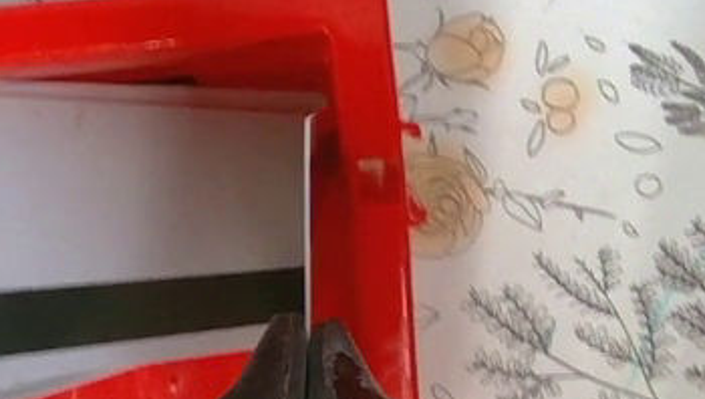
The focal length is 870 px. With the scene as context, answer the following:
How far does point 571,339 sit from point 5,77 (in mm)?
152

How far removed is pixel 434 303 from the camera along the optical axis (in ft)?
0.741

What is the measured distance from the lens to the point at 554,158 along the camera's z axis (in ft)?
0.729

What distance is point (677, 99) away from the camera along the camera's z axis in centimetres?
22.1

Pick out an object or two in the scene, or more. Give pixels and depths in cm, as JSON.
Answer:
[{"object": "red bin", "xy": [55, 41], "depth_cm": 14.3}]

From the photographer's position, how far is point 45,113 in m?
0.147

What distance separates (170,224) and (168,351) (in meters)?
0.024

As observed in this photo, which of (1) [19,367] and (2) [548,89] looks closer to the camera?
(1) [19,367]

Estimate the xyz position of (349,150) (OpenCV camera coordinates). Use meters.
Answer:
(-0.001, -0.008, 0.147)

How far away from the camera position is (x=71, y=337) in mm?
154

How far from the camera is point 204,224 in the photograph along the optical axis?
0.160 m

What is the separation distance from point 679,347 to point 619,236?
0.034 meters

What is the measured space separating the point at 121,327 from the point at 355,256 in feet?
0.149

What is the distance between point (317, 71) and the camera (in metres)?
0.158

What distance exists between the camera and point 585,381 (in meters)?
0.229

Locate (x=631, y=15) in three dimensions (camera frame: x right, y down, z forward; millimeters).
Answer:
(68, -45, 218)

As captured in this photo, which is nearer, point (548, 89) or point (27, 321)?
point (27, 321)
